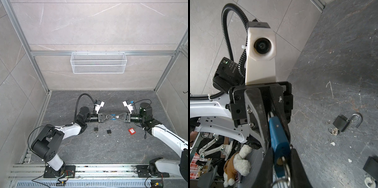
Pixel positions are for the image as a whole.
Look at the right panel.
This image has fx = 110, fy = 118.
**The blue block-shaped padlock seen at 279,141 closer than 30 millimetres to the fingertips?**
yes

